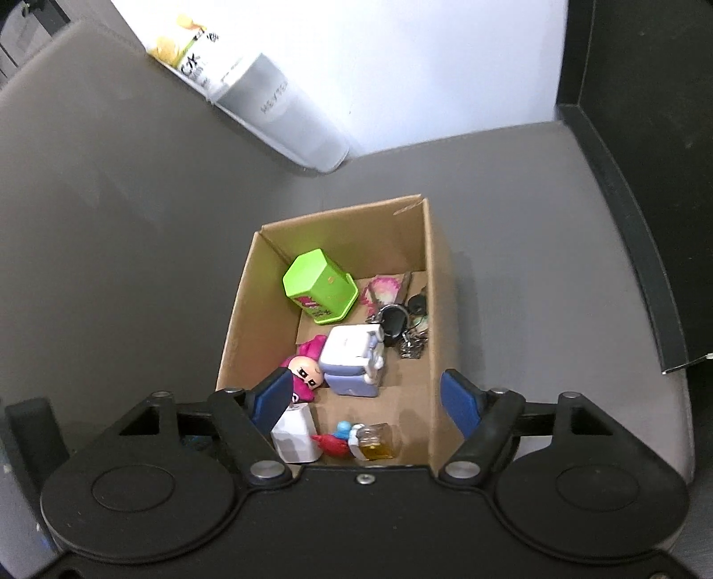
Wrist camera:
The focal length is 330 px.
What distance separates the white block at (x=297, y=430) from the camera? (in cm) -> around 24.1 centimetres
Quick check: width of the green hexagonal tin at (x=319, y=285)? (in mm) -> around 69 millimetres
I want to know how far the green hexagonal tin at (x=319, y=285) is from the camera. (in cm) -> around 27.7 centimetres
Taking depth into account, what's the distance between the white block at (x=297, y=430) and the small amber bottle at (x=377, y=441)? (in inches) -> around 2.7 inches
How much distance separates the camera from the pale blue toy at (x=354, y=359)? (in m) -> around 0.238 metres
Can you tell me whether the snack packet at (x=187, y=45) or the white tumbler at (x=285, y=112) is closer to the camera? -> the snack packet
